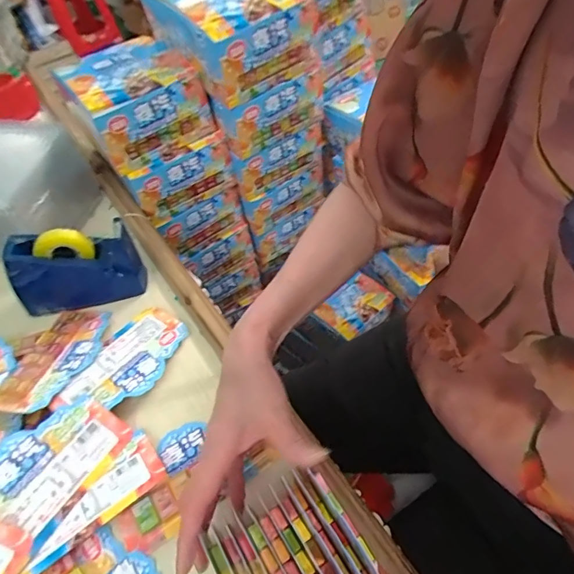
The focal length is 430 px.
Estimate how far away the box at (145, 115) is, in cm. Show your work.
Opposite edges: (89, 126), (198, 76)
True size ≈ 16.8 cm
Apparent size = √((198 - 89)² + (126 - 76)²) = 120 px
Distance = focal length × true size / apparent size = 430 × 16.8 / 120 = 60.2 cm
